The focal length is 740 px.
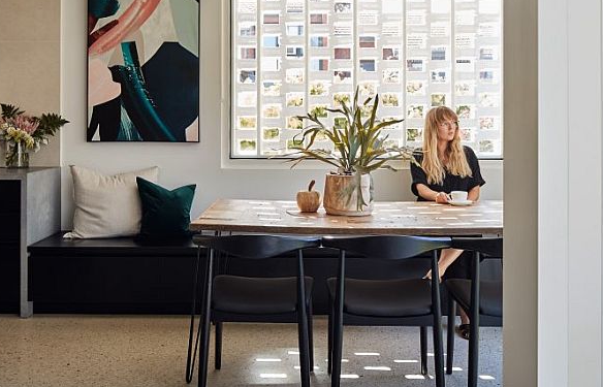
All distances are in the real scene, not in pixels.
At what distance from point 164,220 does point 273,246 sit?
2.34m

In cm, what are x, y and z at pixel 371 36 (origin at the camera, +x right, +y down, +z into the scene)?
(55, -123, 578)

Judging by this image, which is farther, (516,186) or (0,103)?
(0,103)

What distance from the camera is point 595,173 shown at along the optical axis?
5.09 feet

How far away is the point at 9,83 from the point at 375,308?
3735mm

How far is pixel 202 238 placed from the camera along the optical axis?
3.39 metres

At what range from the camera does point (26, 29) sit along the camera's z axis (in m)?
5.70

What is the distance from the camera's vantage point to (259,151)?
588 centimetres

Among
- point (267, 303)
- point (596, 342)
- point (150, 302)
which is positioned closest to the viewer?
point (596, 342)

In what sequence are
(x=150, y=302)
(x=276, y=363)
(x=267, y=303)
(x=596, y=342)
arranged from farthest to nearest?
(x=150, y=302) > (x=276, y=363) > (x=267, y=303) > (x=596, y=342)

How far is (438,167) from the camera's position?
5026 mm

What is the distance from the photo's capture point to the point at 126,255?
5.14 meters

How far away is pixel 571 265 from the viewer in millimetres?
1560

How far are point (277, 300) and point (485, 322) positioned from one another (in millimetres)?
1893

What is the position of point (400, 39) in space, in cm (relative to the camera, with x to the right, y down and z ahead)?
(77, -120, 577)

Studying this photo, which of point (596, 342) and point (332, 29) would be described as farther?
point (332, 29)

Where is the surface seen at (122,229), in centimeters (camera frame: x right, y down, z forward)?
(-131, 26, 548)

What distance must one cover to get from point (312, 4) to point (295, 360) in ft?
9.47

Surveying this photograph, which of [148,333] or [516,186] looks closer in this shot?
[516,186]

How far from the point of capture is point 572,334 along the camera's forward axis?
1.57 m

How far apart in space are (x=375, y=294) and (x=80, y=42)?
11.2ft

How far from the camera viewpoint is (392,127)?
230 inches

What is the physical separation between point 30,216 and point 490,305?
3294mm
